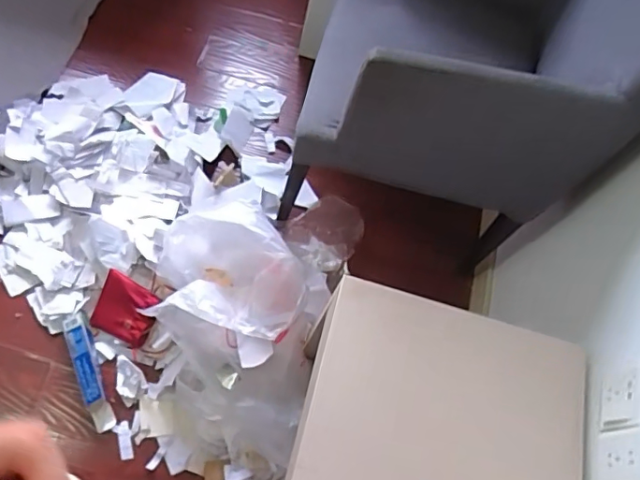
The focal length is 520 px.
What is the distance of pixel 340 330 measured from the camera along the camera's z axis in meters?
0.946

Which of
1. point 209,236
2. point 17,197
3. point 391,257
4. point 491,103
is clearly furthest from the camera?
point 391,257

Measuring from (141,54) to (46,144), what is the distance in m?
0.581

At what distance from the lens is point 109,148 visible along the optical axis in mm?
1464

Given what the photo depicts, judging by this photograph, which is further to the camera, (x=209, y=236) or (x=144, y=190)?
(x=144, y=190)

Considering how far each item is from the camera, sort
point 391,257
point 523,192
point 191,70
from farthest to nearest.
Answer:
1. point 191,70
2. point 391,257
3. point 523,192

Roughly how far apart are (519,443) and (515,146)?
0.489 meters

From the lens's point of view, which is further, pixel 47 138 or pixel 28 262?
pixel 47 138

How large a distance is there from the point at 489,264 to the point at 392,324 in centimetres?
53.6

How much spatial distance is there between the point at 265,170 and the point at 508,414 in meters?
0.965

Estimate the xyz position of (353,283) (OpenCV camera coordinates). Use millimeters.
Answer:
(51, 78, 928)

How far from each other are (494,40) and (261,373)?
3.064 ft

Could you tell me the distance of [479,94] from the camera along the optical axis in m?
0.908

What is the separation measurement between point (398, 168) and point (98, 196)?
2.702 feet

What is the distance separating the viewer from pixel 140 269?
1.260 metres

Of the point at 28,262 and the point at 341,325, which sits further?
the point at 28,262

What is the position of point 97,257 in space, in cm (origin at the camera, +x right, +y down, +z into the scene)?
(-56.8, 4.5, 125.9)

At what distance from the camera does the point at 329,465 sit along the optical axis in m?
0.924

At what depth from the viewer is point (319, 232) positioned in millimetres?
1468

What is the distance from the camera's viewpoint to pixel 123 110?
5.232 ft

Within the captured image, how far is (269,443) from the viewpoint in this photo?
113.2 centimetres

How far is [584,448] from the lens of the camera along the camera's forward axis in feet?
2.827

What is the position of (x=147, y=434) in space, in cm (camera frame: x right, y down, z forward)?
(-40.0, 45.2, 113.8)
